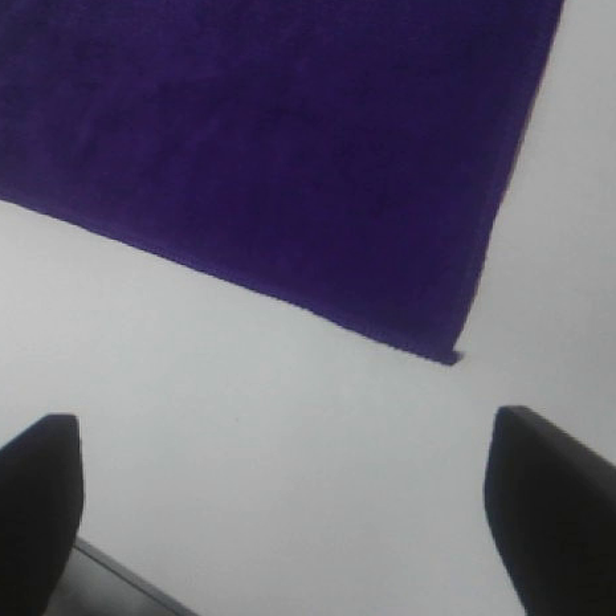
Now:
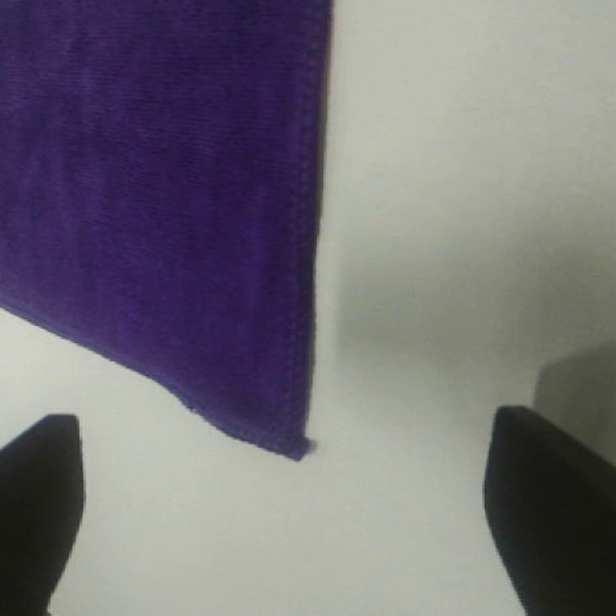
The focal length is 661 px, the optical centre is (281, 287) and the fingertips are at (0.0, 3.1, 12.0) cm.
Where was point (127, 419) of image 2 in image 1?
[262, 340]
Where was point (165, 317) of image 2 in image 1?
[333, 258]
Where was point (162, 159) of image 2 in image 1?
[366, 134]
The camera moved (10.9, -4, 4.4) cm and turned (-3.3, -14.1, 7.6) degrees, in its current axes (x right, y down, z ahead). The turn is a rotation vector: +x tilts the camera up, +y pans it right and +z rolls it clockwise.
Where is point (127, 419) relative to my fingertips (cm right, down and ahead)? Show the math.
In image 1: (262, 340)
Lens distortion: small
With the camera's turn undone = (262, 340) rotated by (3.3, 14.1, -7.6) degrees = (431, 294)
Disparity in x = 431 - 127 = 304 px
Pixels from centre = 431 - 281 = 150 px
Depth = (focal length · move right - pixels from centre · move ahead) / disparity = (661 · 10.9 - 150 · 4.4) / 304 = (7204.9 - 660) / 304 = 6544.9 / 304 = 21.5 cm
Right of the camera = (x - centre x) · depth / focal length = (127 - 281) · 21.5 / 661 = -5.0 cm
Down from the camera = (y - centre y) · depth / focal length = (419 - 287) · 21.5 / 661 = 4.3 cm
From the fingertips = (right, down, depth) - fingertips = (-5.0, 4.3, 21.5) - (0.0, 3.1, 12.0) = (-5.0, 1.2, 9.5) cm
Between the fingers? no
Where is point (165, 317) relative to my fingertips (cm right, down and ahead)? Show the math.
In image 1: (333, 258)
Lens distortion: small
With the camera's turn undone = (333, 258) rotated by (3.3, 14.1, -7.6) degrees = (496, 199)
Disparity in x = 496 - 165 = 331 px
Pixels from centre = 496 - 281 = 215 px
Depth = (focal length · move right - pixels from centre · move ahead) / disparity = (661 · 10.9 - 215 · 4.4) / 331 = (7204.9 - 946) / 331 = 6258.9 / 331 = 18.9 cm
Right of the camera = (x - centre x) · depth / focal length = (165 - 281) · 18.9 / 661 = -3.3 cm
Down from the camera = (y - centre y) · depth / focal length = (317 - 287) · 18.9 / 661 = 0.9 cm
From the fingertips = (right, down, depth) - fingertips = (-3.3, 0.9, 18.9) - (0.0, 3.1, 12.0) = (-3.3, -2.2, 6.9) cm
Between the fingers? no
